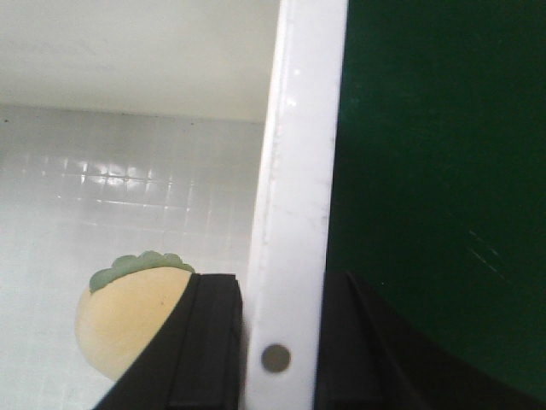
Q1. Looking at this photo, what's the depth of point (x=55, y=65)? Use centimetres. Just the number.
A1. 27.5

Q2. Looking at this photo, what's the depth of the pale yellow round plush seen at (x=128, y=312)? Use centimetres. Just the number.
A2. 26.1

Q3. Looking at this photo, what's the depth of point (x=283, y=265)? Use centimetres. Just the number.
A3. 9.5

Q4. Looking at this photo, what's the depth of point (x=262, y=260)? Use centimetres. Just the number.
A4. 9.5

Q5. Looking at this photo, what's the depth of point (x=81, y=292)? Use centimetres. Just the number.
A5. 31.4

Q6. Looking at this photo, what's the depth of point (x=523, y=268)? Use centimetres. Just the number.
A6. 28.4

